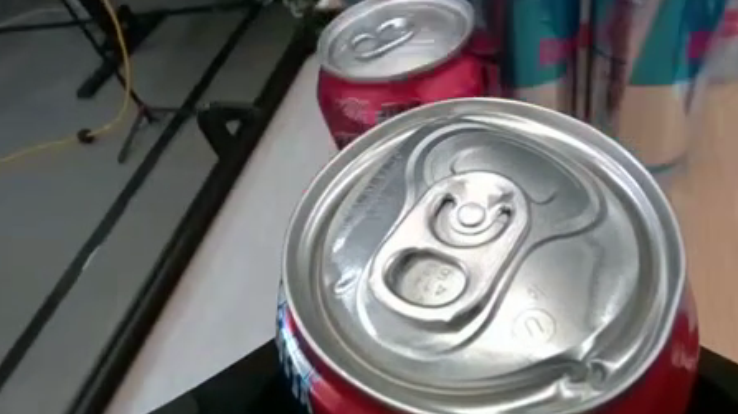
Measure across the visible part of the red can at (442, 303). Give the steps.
Physical span ≈ 6.0 cm
Endpoints: (283, 270), (696, 356)
Span in the image = √((696 - 283)² + (356 - 270)²) = 422 px
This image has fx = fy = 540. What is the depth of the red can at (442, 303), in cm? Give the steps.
Depth = focal length · physical span / span in the image = 540 · 6.0 / 422 = 7.7 cm
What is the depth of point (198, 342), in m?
0.45
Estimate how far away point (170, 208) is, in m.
1.90
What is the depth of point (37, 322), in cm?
169.8
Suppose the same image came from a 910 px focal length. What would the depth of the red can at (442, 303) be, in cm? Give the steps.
Depth = focal length · physical span / span in the image = 910 · 6.0 / 422 = 12.9 cm
